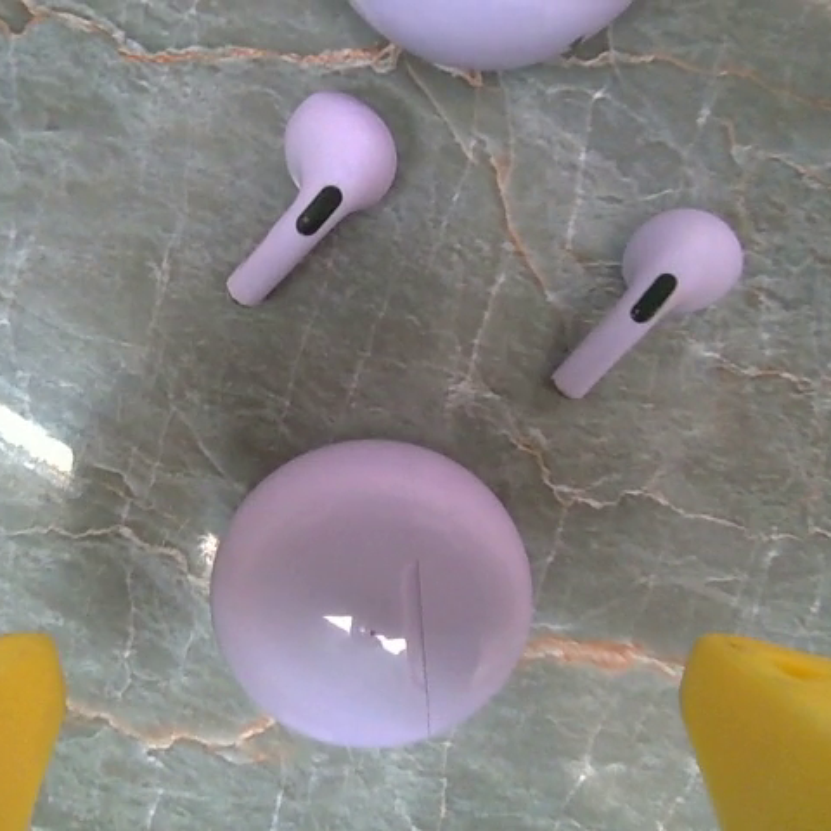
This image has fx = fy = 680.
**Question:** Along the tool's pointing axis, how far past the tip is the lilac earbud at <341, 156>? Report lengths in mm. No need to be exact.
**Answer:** Close to 28 millimetres.

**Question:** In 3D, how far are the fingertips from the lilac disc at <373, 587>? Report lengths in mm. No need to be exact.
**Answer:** I'd put it at 10 millimetres.

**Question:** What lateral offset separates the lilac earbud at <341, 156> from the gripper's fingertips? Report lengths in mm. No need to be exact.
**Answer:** From here, 4 millimetres left.

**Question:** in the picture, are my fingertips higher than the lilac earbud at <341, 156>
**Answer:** No.

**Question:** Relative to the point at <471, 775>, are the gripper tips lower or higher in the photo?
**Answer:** In the photo, the gripper tips appear higher than the point at <471, 775>.

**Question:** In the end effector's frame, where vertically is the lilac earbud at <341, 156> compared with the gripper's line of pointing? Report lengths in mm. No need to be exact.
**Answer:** Shift 63 millimetres up to line up.

